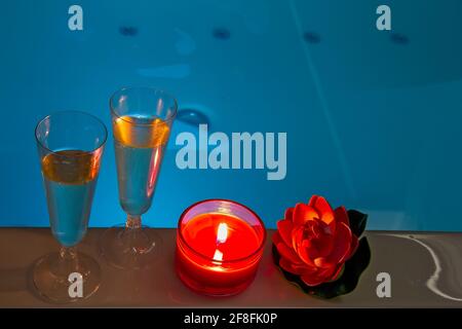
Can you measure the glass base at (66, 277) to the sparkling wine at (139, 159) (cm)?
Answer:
12.8
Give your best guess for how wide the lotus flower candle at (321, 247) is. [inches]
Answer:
3.5
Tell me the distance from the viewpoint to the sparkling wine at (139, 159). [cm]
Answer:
88.1
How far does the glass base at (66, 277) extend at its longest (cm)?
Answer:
5.9
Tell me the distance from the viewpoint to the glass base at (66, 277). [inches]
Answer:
36.1
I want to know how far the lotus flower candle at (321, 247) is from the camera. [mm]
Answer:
901
